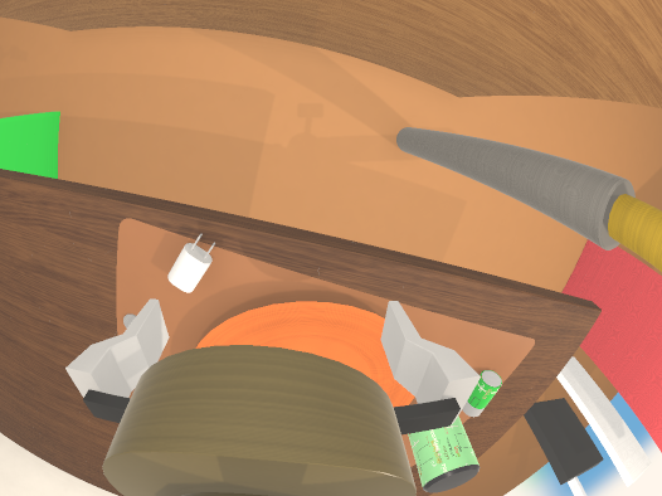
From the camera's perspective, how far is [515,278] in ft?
4.158

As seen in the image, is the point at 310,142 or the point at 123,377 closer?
the point at 123,377

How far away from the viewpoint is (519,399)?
0.391 m

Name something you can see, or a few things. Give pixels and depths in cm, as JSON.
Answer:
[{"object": "can", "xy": [443, 457], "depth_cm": 27.3}, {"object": "charger", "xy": [190, 266], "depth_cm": 21.8}, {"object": "battery", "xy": [482, 393], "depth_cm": 31.6}]

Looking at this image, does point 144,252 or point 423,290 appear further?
point 423,290

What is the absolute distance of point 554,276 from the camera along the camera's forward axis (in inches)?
51.16

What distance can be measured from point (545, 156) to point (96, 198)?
54.6cm

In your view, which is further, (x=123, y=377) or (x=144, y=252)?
(x=144, y=252)

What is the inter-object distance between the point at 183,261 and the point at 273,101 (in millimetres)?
817

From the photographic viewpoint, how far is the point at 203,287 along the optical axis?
0.248 metres

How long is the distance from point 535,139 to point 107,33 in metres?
1.703

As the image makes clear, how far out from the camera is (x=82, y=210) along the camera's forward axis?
20.5 centimetres

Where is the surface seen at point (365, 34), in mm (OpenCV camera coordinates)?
(93, -507, 591)

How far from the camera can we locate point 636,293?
87.4 cm

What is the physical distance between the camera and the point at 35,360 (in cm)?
27.8

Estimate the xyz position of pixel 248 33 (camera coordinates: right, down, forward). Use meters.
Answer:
(-0.247, -0.684, 0.760)

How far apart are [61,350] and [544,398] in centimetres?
290.4

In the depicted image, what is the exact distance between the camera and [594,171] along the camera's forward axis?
0.262 meters
